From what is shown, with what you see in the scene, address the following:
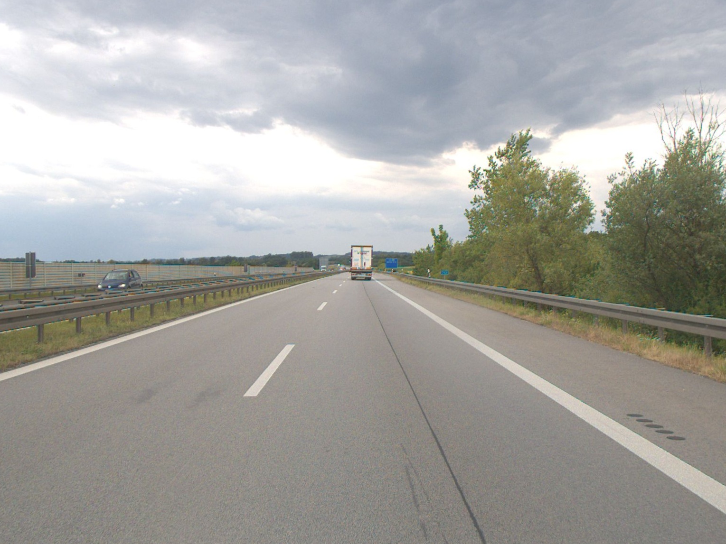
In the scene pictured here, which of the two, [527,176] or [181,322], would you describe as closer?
[181,322]

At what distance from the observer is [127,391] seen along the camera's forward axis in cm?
920

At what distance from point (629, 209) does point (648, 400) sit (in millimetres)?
12936

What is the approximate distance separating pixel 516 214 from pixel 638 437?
32.2 metres

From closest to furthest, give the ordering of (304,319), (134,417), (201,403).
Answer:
(134,417) → (201,403) → (304,319)

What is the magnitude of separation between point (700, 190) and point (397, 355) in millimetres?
11433

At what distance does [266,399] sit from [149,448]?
2.44 metres

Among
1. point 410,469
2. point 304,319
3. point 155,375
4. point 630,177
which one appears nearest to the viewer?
point 410,469

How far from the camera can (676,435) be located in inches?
275

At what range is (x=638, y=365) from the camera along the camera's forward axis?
11.8 m

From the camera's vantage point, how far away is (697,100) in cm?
2082

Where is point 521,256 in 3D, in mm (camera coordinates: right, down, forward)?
(8219, -746, 39790)

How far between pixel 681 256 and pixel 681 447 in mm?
17995

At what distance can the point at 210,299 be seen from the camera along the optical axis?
3218 centimetres

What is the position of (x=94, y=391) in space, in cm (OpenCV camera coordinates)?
(-323, 138, 926)

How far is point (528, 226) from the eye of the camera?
120ft

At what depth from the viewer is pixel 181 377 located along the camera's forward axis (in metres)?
10.4

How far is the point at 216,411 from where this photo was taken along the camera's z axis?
26.2 ft

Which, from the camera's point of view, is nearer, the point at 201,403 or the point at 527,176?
the point at 201,403

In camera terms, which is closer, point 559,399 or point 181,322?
point 559,399

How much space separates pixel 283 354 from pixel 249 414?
5.27 m

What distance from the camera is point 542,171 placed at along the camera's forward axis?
3898 centimetres

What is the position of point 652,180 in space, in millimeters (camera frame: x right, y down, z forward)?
(7891, -2380, 20851)
